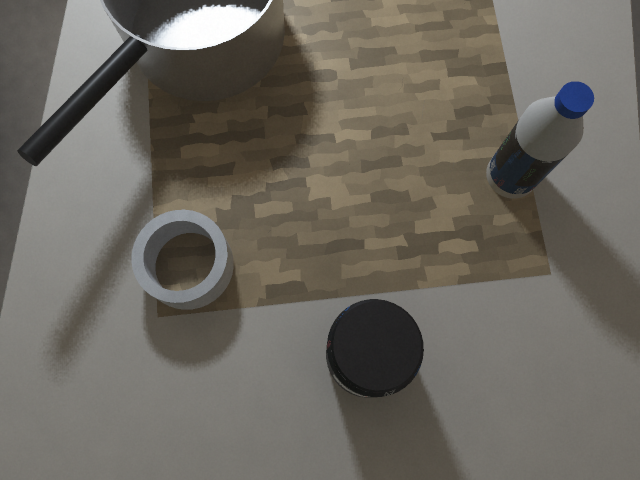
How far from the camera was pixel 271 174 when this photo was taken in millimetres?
709

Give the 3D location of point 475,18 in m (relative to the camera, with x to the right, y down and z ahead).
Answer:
(0.197, -0.280, 0.763)

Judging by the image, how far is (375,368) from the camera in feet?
1.747

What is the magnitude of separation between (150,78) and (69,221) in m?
0.195

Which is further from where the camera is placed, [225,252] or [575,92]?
[225,252]

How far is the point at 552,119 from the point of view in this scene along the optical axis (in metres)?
0.550

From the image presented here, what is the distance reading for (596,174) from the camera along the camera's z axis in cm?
70.9

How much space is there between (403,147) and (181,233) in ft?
0.914

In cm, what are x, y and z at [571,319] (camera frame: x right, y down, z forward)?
(27.7, 8.8, 66.5)

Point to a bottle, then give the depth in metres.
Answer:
(539,141), 0.570 metres

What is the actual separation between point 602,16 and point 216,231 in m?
0.556

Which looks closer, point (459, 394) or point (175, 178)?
point (459, 394)

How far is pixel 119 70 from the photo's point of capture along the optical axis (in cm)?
61.4

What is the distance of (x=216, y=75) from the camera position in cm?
68.0

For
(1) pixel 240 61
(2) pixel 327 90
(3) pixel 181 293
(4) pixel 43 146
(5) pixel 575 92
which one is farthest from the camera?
(2) pixel 327 90

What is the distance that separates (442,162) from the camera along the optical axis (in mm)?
713

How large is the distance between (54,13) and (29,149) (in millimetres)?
1286

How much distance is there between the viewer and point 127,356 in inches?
25.79
